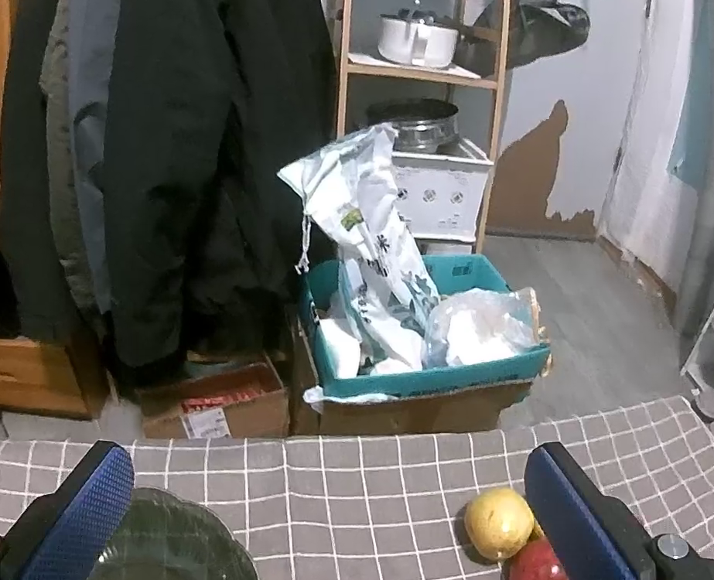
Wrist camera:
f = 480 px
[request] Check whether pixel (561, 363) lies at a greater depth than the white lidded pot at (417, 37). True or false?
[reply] true
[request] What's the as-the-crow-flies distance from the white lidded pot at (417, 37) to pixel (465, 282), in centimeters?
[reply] 46.1 centimeters
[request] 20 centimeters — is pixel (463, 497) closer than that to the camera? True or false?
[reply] false
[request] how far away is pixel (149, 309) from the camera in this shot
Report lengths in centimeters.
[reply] 59.8 centimeters
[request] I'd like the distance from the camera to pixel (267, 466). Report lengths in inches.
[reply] 17.4 inches
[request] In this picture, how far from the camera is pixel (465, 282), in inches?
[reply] 34.8 inches
